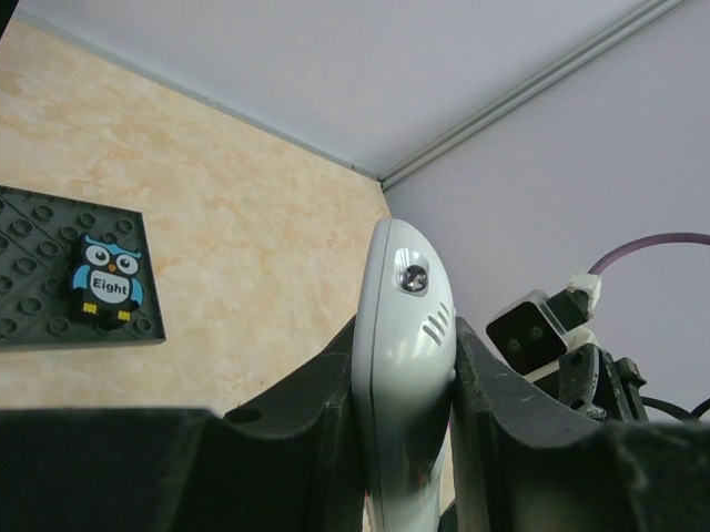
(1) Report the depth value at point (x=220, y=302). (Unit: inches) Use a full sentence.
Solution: The depth of point (x=220, y=302) is 20.3 in.
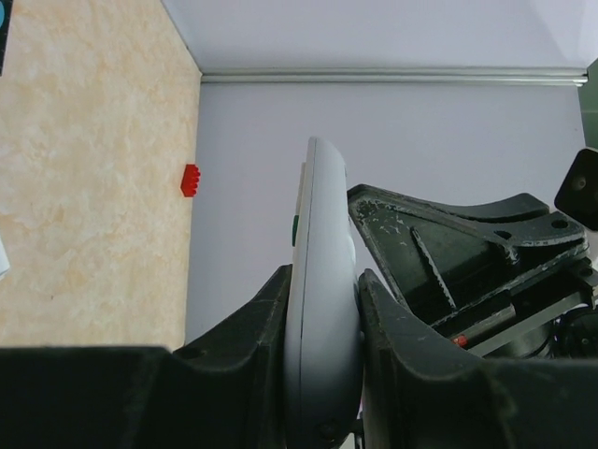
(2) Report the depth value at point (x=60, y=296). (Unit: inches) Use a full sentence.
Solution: The depth of point (x=60, y=296) is 18.3 in.
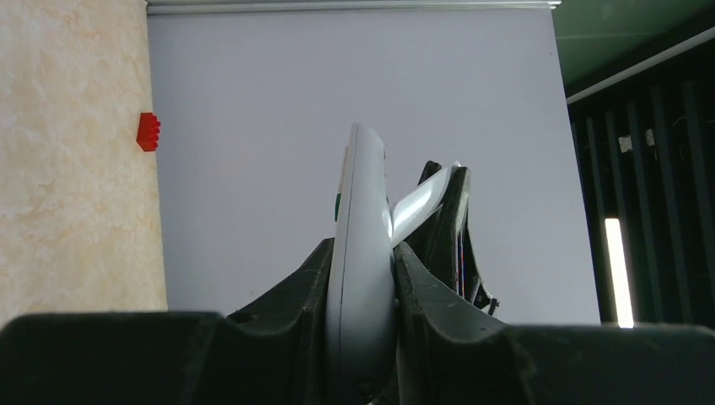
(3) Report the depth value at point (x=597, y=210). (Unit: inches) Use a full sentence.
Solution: The depth of point (x=597, y=210) is 87.8 in.
